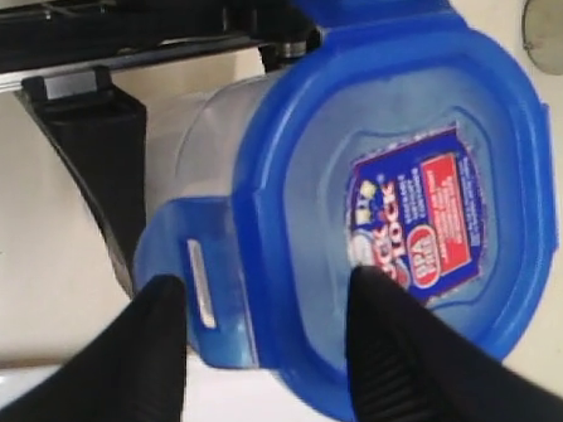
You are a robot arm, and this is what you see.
Check if point 500,412 is closer to camera than point 339,1. Return a boolean. true
How far apart are point 100,313 and point 539,323 in real space, point to point? 30.3 cm
distance from point 500,412 to point 0,266? 23.3 cm
How far from point 339,1 is point 495,401? 8.4 cm
How much more depth does point 539,323 have than point 495,401? 36.7 cm
Find the depth of point 62,228. 26.7 cm
Depth estimate for point 0,266, please. 25.6 cm
Checking: how far is point 100,313 from my camera right now? 28.0 cm
